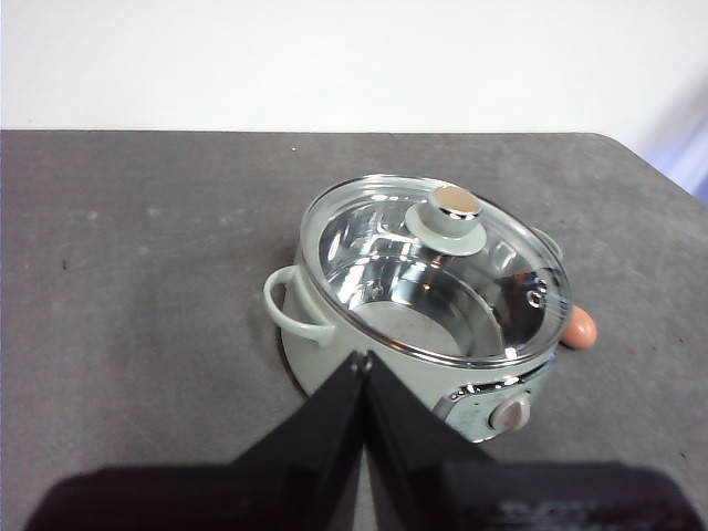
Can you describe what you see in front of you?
A pale green electric pot with a clear glass lid and a control knob on its front sits on a dark grey-brown tabletop. A brown egg is partly hidden behind its right side. The wall behind the table is plain white, and my dark gripper is at the bottom of the view.
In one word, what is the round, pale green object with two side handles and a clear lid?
Pot
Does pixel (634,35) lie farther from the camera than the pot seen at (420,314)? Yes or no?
yes
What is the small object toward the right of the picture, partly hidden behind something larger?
A brown egg
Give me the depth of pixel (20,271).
49.9 centimeters
